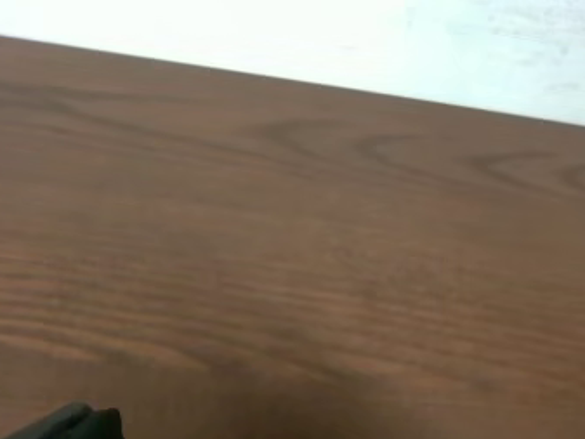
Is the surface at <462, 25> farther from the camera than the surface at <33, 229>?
Yes.
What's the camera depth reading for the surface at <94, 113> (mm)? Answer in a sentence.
I'd estimate 467 millimetres.
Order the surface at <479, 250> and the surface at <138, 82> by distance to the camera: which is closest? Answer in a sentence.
Pretty sure it's the surface at <479, 250>.
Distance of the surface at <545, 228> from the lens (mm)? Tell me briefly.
Somewhere near 403 millimetres.
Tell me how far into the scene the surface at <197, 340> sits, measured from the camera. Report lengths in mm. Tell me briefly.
About 323 millimetres.
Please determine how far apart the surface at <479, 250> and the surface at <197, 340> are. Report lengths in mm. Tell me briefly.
Around 199 millimetres.
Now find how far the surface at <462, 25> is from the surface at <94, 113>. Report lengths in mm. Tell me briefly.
About 305 millimetres, straight-line.
